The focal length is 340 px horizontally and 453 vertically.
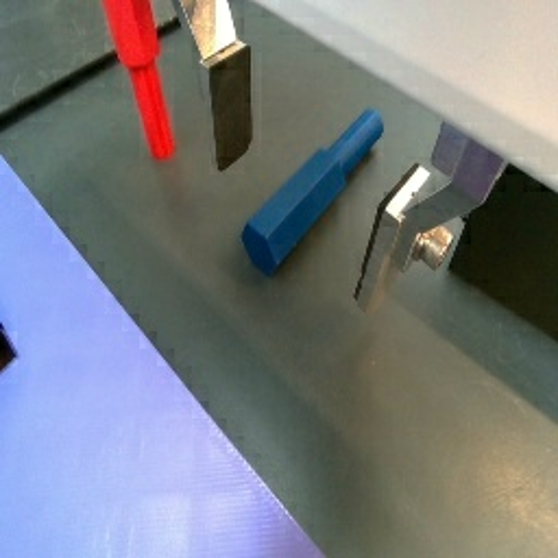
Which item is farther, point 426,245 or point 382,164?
point 382,164

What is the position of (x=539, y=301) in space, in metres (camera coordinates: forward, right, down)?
(0.137, 0.109, 0.006)

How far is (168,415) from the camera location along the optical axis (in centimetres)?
7.5

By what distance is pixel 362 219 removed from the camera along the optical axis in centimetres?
17.9

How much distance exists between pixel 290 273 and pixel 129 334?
0.091 metres

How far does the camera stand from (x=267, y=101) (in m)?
0.239

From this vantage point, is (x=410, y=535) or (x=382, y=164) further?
(x=382, y=164)

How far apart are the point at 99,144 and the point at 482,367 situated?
23.5 cm

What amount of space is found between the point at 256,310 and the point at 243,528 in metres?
0.094

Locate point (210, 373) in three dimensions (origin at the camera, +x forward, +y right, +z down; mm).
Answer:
(140, -25, 28)

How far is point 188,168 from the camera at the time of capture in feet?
0.675

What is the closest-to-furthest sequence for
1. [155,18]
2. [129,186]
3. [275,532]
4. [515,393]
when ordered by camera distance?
[275,532] < [515,393] < [129,186] < [155,18]

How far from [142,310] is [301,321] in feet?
0.238

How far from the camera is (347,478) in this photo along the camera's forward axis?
11.8 cm

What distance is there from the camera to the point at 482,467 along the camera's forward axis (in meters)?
0.118

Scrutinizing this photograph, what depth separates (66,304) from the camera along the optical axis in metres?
0.091

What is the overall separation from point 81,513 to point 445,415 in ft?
0.392

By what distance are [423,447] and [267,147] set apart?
153 millimetres

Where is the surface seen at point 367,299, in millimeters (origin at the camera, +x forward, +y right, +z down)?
(128, 36, 5)

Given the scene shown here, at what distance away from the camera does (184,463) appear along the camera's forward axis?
0.070m

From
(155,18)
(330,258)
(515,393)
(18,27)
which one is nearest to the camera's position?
(515,393)

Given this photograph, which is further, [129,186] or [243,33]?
[243,33]

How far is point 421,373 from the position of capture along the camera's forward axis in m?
0.136
